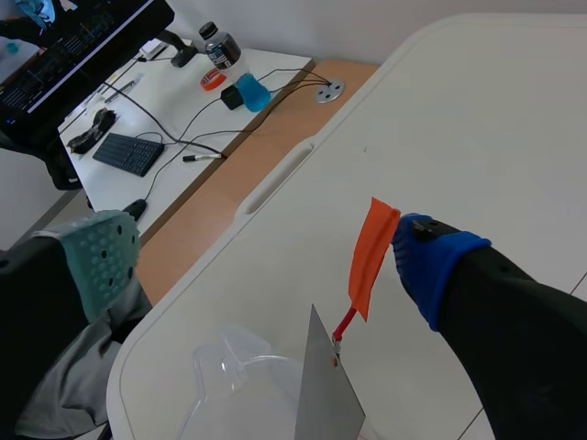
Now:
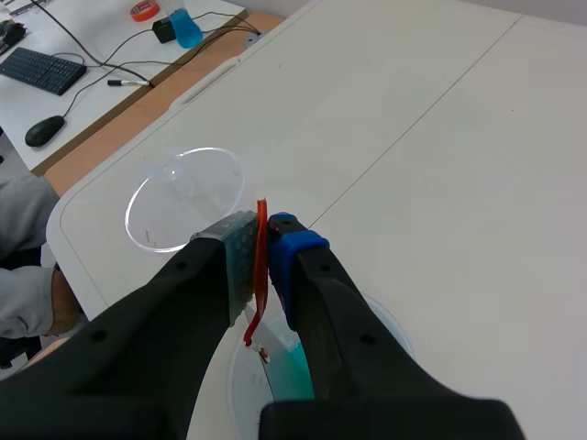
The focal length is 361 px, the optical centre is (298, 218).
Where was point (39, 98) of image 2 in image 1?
[126, 181]
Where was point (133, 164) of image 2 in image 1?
[197, 300]
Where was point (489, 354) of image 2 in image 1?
out of view
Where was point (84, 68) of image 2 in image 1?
[162, 146]
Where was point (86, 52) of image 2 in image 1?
[163, 130]
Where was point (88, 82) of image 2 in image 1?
[166, 161]
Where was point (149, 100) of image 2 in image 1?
[223, 173]
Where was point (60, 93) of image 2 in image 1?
[142, 175]
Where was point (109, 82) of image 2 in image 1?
[184, 159]
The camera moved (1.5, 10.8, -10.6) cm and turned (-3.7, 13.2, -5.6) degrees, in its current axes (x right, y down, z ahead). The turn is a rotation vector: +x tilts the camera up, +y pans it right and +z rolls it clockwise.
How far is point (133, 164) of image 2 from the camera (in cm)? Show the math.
Same point in image 1: (197, 300)
Lens distortion: small
Without the rotation = (197, 300) rotated by (3.7, -13.2, 5.6) degrees = (94, 267)
Shift in y = 267 - 164 = 103 px
Pixels from centre = 267 - 218 = 49 px
Depth = (focal length * move down - pixels from centre * move ahead) / shift = (361 * 10.8 - 49 * (-10.6)) / 103 = (3898.8 - (-519.4)) / 103 = 4418.2 / 103 = 42.9 cm
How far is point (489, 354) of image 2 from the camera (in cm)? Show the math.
Same point in image 1: out of view, so can't triangulate
Depth ≈ 23.9 cm
